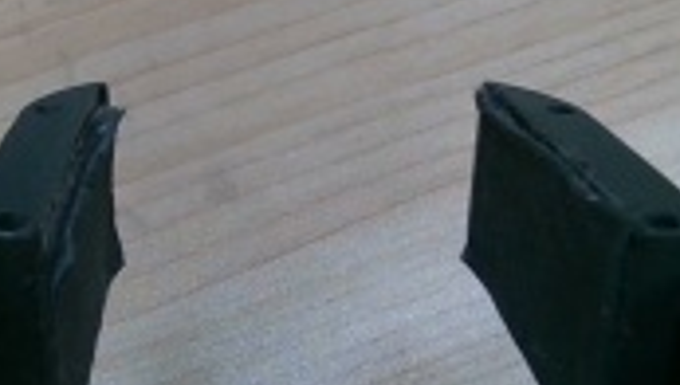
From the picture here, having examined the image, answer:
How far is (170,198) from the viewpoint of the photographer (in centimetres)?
15.1

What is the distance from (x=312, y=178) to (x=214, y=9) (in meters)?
0.04

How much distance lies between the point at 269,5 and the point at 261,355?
0.07m

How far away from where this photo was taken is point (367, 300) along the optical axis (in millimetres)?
144

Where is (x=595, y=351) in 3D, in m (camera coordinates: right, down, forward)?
(0.022, 0.014, 0.082)

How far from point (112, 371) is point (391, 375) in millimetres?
44

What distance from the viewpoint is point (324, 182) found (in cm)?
15.4

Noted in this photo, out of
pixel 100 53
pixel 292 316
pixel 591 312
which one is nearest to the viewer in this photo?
pixel 591 312

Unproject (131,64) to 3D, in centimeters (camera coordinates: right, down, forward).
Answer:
(-4.1, -2.5, 16.3)

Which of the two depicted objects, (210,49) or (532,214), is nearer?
(532,214)

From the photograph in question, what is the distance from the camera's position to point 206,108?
160mm

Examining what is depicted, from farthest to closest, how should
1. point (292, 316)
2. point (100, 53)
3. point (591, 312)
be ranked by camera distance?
point (100, 53) → point (292, 316) → point (591, 312)

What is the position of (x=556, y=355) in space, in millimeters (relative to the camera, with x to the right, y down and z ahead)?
(21, 16, 91)

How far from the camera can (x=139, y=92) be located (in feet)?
0.53

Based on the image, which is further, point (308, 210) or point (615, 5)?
point (615, 5)

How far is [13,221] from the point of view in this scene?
7.3 cm

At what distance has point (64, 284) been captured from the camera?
77 mm

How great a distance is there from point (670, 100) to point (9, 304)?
0.13 metres

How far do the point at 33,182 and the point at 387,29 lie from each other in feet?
0.34

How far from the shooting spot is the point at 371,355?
5.53 inches

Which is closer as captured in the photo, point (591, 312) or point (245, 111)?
point (591, 312)

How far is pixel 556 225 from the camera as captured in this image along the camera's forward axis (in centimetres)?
8.7

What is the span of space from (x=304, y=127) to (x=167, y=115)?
0.03 metres
